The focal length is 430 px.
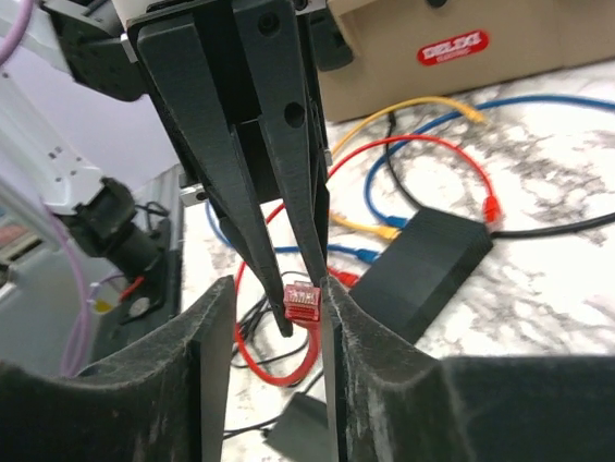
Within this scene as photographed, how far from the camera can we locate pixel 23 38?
287mm

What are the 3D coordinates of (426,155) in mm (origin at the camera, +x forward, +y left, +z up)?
(482, -133, 85)

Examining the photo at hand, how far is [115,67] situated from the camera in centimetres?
25.5

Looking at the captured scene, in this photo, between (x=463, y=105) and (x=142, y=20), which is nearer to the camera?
(x=142, y=20)

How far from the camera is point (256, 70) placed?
0.502 ft

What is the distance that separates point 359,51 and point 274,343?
0.347m

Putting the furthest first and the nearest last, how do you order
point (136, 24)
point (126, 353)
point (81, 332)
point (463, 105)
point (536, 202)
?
point (81, 332), point (463, 105), point (536, 202), point (136, 24), point (126, 353)

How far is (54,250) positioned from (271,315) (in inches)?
24.39

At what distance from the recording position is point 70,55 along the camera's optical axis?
0.881 feet

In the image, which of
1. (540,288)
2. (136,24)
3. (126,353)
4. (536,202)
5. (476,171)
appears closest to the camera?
(126,353)

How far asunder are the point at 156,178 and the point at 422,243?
643mm

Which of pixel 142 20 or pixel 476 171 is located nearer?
pixel 142 20

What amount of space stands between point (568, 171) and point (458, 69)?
7.55 inches

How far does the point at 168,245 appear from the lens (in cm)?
62.0

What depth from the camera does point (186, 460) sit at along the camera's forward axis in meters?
0.084

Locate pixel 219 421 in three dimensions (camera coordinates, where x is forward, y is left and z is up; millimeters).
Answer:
(118, 25, -53)

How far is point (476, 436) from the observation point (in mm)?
32

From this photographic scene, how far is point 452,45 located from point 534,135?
0.139m

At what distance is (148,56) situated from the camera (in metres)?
0.145

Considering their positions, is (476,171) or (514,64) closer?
(476,171)

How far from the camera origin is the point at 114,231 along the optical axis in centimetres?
52.8

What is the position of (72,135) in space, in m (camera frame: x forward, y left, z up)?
(0.763, 0.431, 0.174)

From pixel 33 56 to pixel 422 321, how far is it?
2.399 ft
